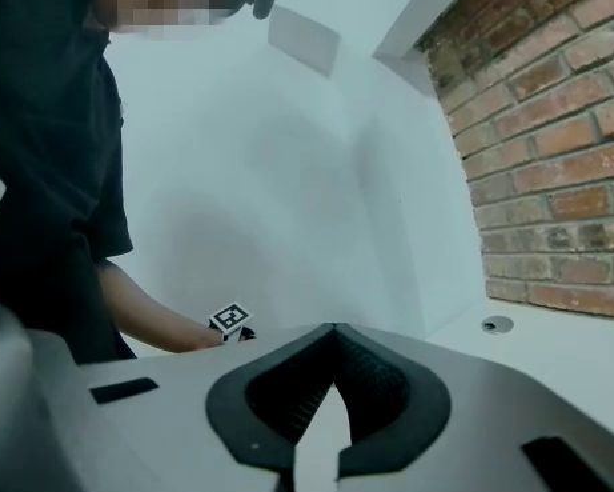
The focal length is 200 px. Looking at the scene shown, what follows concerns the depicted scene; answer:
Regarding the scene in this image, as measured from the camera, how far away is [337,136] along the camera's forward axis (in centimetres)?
48.8

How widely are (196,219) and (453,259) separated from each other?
583 millimetres

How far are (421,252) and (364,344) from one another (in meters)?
0.36

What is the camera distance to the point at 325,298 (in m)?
0.48

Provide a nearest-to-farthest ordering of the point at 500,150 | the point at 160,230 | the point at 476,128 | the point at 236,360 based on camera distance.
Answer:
the point at 236,360 < the point at 500,150 < the point at 476,128 < the point at 160,230

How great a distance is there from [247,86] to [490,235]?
2.361 ft

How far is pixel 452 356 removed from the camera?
0.06m

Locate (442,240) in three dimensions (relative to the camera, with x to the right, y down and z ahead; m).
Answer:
(0.292, -0.008, 0.374)

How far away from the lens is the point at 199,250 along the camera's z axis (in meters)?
0.43

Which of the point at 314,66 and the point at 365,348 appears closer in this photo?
the point at 365,348

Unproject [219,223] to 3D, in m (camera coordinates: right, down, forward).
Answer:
(-0.198, -0.048, 0.443)

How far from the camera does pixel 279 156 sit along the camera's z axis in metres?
0.47

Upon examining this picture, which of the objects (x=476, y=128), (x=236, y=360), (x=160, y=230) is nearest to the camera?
(x=236, y=360)

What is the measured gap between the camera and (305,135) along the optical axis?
1.565ft

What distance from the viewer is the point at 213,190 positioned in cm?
44.1

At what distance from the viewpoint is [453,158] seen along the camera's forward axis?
1.203 feet

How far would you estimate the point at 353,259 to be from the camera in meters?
0.49

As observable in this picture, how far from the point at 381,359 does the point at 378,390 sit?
0.047 ft

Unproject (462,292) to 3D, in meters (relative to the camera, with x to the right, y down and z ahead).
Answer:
(0.356, 0.117, 0.380)

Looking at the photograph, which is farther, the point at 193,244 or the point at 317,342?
the point at 193,244

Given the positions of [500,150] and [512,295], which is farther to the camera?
[512,295]

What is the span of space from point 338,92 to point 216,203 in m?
0.43
